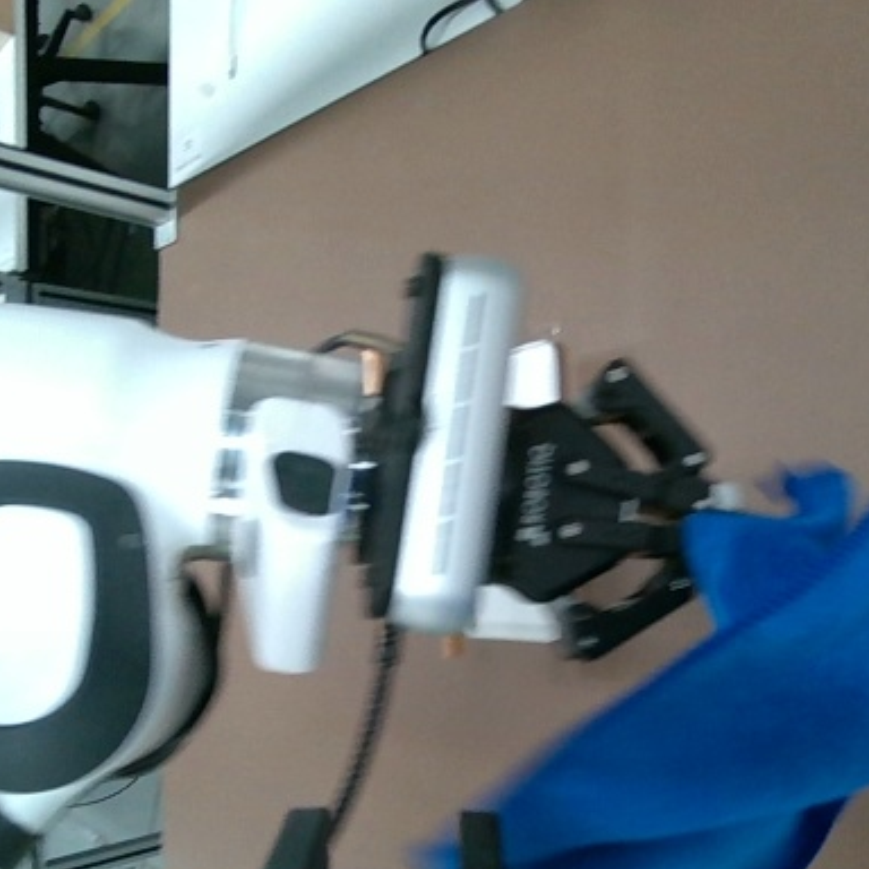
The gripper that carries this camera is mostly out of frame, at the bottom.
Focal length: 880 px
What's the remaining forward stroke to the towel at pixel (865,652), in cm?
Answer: Something like 8.3 cm.
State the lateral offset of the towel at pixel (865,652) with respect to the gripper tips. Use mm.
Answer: About 128 mm to the right.
